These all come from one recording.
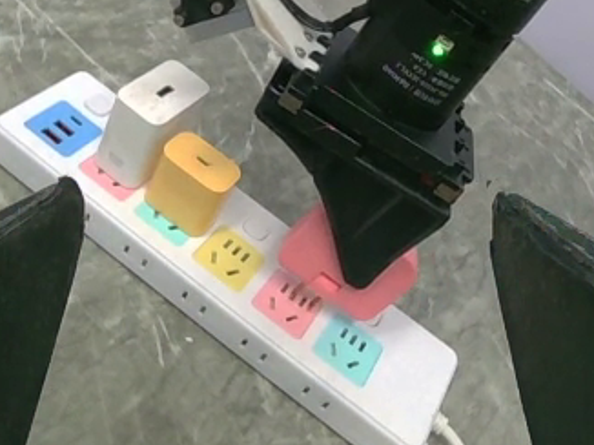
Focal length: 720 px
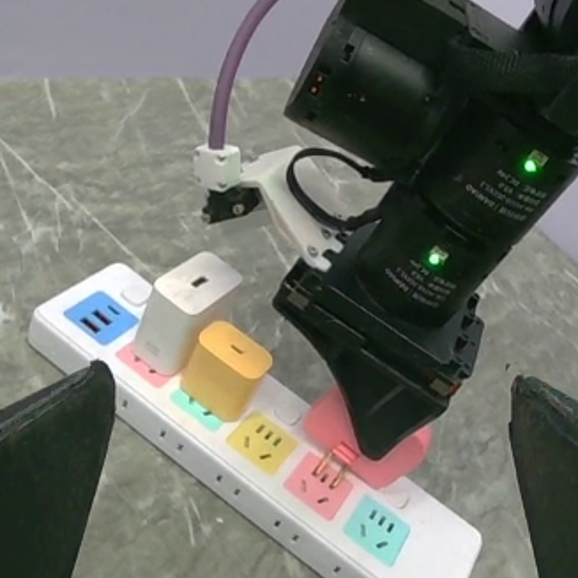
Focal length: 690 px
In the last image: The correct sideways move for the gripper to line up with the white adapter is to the left.
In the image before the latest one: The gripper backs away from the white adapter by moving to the right.
